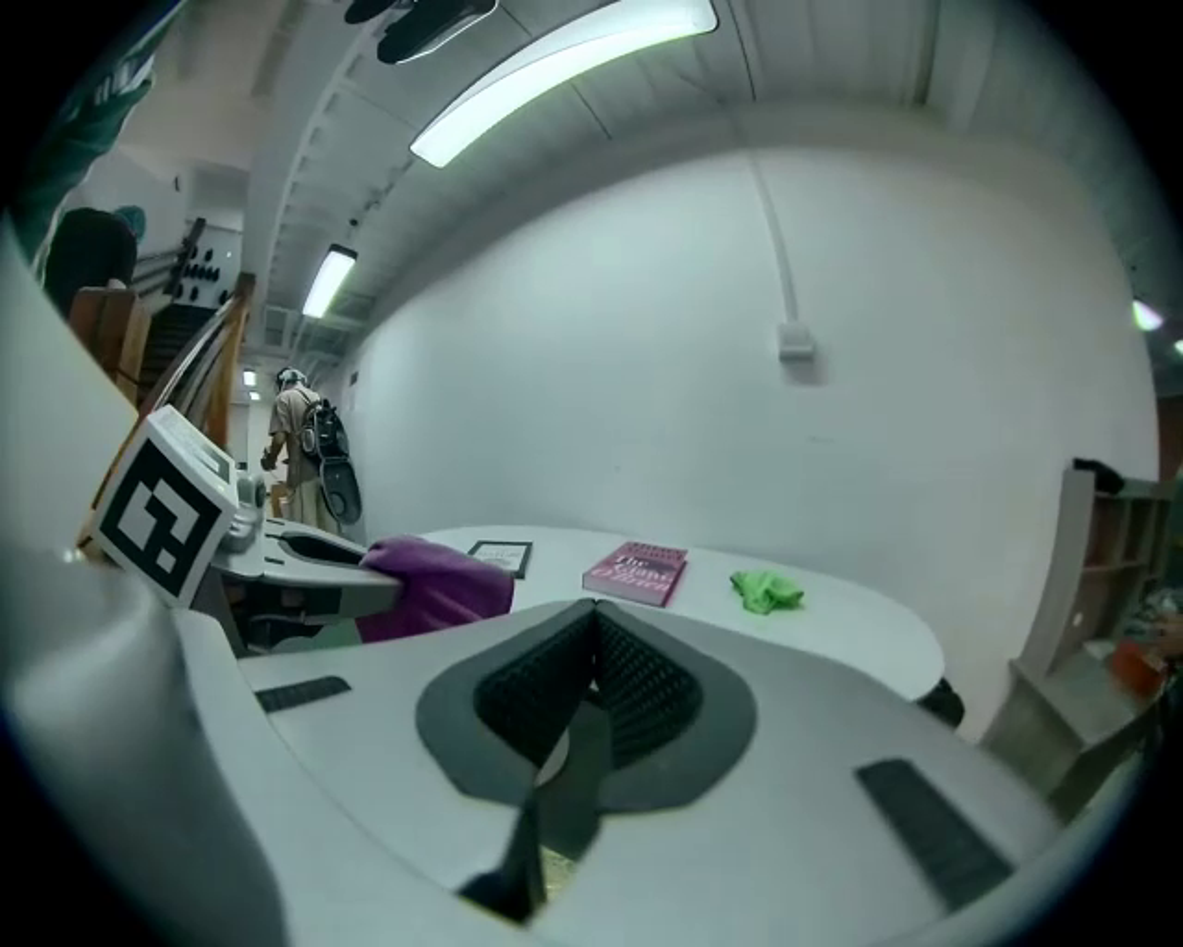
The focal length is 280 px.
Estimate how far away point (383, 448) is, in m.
1.867
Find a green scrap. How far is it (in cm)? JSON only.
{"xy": [766, 590], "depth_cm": 40.1}
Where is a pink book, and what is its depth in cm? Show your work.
Location: (634, 574)
Edges: (596, 565), (680, 580)
Apparent size = sqrt((680 - 596)**2 + (580 - 565)**2) = 85 px
Physical size ~ 16.1 cm
Distance = focal length * physical size / apparent size = 280 * 16.1 / 85 = 53.0 cm
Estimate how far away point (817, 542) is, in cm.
58.7
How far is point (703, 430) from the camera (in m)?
0.737
